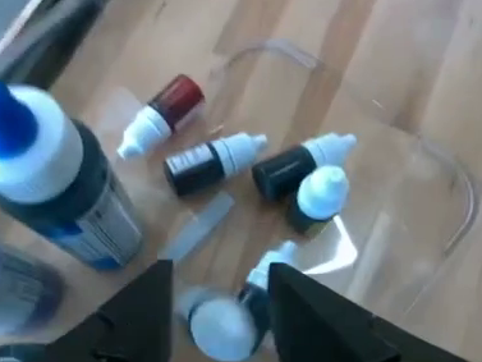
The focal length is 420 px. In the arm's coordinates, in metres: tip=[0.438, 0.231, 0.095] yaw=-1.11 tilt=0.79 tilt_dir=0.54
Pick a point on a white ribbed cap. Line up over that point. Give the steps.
White ribbed cap: pixel (329, 147)
Going straight down, the gripper lands at: (228, 319)
Error right in the image ~ 0.044 m
Error up in the image ~ 0.069 m
Image right, in the arm's axes = (cos(yaw), sin(yaw)) = (cos(-1.11), sin(-1.11)) = (0.445, -0.896)
Image up, in the arm's axes = (-sin(yaw), cos(yaw)) = (0.896, 0.445)
Move = error right * image right + error up * image up = 0.044 * (0.445, -0.896) + 0.069 * (0.896, 0.445) = (0.081, -0.009) m
New position = tip + move = (0.438, 0.231) + (0.081, -0.009) = (0.519, 0.222) m
Distance to move = sqrt(0.081**2 + (-0.009)**2) = 0.081 m
Lined up before moving (within 0.02 m)? 0.081 >= 0.02, so no
